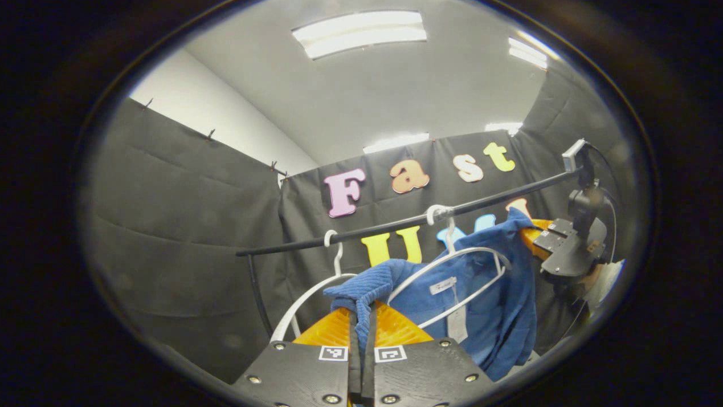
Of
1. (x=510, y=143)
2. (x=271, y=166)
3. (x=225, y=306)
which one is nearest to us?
(x=225, y=306)

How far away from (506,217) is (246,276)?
1.392 m

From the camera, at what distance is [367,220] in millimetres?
1036

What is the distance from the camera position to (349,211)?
1.076 metres

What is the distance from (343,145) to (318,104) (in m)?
0.945

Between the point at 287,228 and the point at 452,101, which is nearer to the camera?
the point at 287,228

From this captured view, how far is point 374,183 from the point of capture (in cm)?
113.2

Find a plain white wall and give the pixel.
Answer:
[208,118]

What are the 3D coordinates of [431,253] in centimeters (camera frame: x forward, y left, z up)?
(82.3, -34.4, -28.2)

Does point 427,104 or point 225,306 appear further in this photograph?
point 427,104

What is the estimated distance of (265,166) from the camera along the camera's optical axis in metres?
1.240

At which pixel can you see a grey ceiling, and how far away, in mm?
[396,95], 1919 mm

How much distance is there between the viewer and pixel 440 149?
1.087m

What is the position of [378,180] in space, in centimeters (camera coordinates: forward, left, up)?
(113.7, -10.4, 16.6)

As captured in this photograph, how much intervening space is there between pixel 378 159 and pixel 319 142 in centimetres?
170.7

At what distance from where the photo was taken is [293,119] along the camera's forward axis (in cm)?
204.5

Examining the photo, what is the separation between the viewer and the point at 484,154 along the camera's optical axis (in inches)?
36.71

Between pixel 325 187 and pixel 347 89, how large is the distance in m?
1.523

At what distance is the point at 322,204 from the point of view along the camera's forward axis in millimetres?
1153
